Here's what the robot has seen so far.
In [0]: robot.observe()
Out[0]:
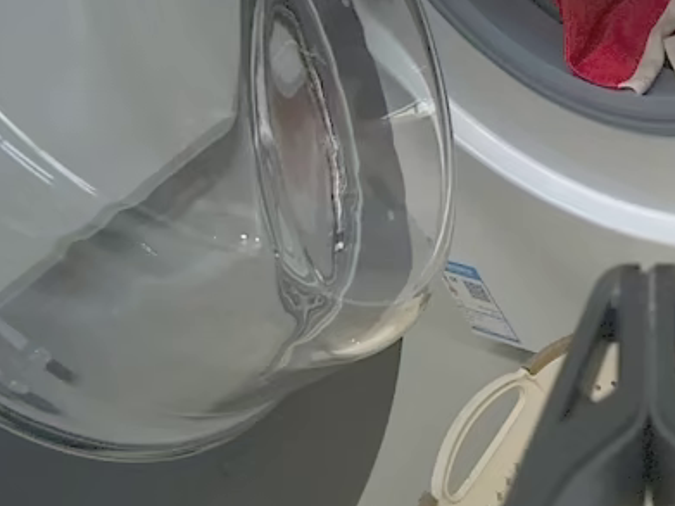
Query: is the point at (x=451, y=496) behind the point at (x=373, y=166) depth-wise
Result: yes
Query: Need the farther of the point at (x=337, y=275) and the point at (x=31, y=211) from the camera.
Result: point at (x=337, y=275)
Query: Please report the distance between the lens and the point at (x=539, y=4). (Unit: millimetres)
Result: 531
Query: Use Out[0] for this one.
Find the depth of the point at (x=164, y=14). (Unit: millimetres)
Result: 311
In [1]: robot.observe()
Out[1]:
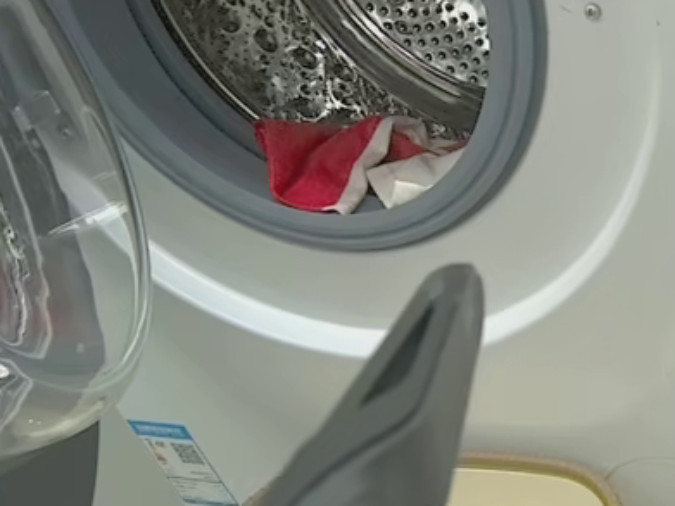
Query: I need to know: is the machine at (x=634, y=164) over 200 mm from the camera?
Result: yes
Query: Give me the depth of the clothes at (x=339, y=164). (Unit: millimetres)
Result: 606
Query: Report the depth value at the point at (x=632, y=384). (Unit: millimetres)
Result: 482
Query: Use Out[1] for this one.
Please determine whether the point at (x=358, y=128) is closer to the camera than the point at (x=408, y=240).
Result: no
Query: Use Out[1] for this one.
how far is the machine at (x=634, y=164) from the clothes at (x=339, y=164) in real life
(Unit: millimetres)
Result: 242
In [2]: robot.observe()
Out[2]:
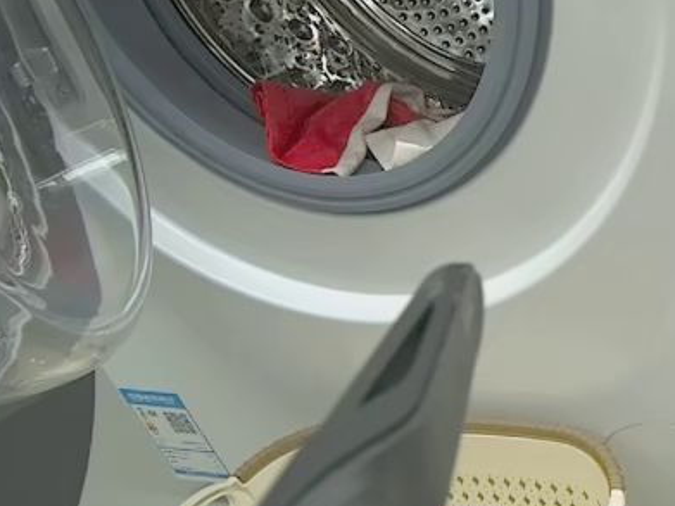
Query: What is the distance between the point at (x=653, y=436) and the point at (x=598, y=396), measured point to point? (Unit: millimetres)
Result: 46
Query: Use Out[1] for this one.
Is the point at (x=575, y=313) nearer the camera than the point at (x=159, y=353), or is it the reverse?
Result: point at (x=575, y=313)
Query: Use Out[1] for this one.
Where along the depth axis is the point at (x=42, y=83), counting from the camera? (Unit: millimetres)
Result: 436
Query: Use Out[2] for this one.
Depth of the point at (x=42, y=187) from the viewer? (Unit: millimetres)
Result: 398
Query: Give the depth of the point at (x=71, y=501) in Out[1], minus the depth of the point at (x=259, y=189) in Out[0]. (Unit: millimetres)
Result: 166
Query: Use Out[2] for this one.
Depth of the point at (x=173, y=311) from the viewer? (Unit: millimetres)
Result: 665
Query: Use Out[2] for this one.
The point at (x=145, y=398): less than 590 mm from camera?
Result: no
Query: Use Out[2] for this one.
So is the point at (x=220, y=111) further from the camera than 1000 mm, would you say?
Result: no
